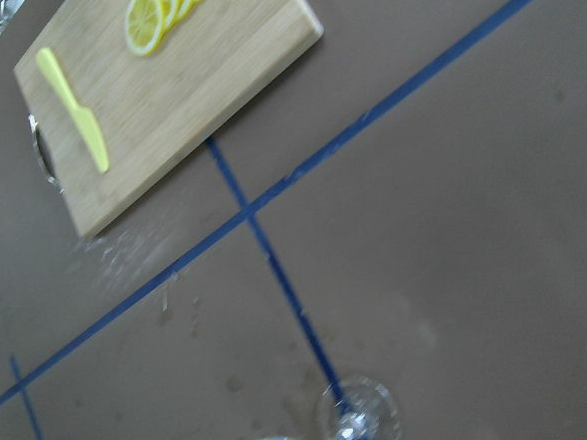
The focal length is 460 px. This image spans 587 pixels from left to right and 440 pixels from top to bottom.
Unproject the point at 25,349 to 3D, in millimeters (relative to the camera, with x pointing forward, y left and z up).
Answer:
(581, 338, -163)

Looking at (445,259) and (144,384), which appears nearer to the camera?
(445,259)

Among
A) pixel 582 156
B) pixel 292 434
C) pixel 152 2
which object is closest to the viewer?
pixel 582 156

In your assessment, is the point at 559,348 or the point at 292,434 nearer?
the point at 559,348

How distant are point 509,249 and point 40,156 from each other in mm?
524

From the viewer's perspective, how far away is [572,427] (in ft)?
1.015

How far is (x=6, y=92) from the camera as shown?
59.5cm

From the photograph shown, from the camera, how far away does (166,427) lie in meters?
0.473

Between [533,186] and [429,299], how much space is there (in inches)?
4.27

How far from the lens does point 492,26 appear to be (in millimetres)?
331

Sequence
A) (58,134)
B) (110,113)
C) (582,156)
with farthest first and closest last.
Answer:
(58,134)
(110,113)
(582,156)

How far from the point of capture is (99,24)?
491 mm

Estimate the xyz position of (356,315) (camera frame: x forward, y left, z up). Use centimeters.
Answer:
(37.9, -5.1, -7.8)

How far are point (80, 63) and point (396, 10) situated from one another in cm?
34.2

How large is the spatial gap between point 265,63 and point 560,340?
0.307m

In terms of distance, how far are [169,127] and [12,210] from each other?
29.0 centimetres

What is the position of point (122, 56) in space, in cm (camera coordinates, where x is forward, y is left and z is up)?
(47.6, 17.6, 16.8)

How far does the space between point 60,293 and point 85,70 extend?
259 millimetres

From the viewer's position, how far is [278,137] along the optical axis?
411 mm

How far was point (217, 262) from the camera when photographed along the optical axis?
1.451ft

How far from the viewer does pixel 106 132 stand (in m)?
0.487

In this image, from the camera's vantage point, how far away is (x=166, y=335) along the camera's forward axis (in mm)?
473

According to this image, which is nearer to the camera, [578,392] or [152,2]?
[578,392]
